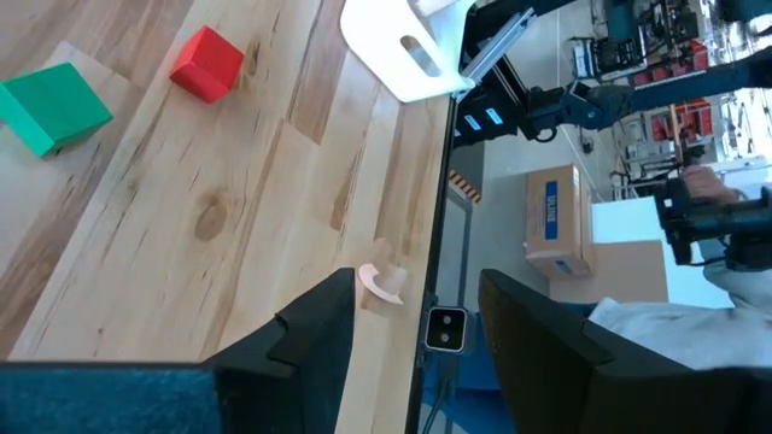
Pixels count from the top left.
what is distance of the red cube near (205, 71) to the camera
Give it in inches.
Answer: 9.5 inches.
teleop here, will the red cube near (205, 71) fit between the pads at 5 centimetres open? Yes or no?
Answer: Yes.
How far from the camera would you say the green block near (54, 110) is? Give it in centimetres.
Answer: 17.9 centimetres.
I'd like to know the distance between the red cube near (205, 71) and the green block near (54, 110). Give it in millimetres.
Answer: 84 millimetres.
